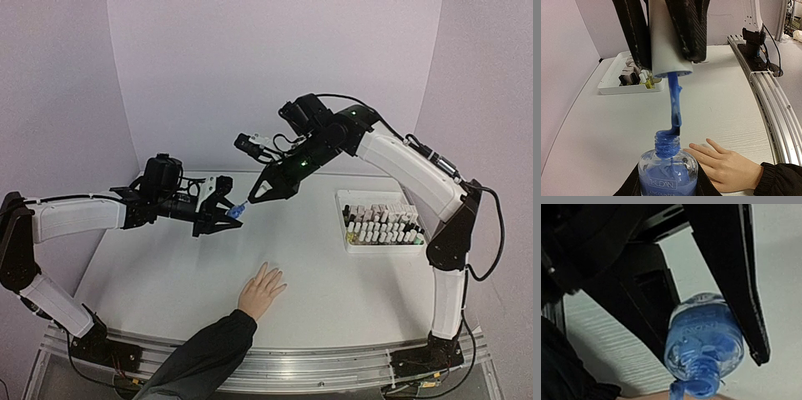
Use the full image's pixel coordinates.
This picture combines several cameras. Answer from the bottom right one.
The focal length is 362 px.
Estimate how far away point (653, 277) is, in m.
0.182
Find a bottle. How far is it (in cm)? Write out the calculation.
Location: (703, 335)
Endpoints: (664, 354), (743, 354)
Span in the image = 743 - 664 = 79 px
Actual span ~ 3.1 cm
Distance = focal length * actual span / span in the image = 362 * 3.1 / 79 = 14.2 cm
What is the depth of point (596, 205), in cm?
7.0
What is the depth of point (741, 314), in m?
0.143
